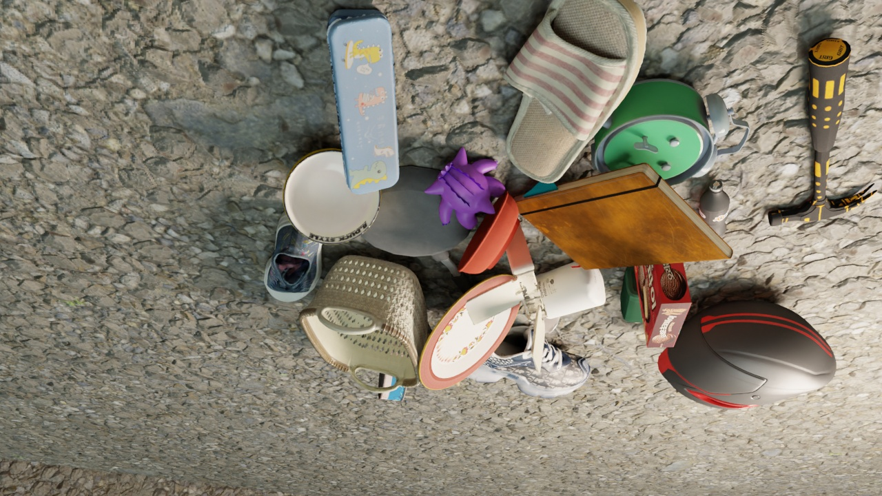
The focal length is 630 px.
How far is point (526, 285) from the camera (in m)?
0.852
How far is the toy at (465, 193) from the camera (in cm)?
78.8
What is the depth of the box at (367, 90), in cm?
67.0
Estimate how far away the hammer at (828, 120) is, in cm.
73.0
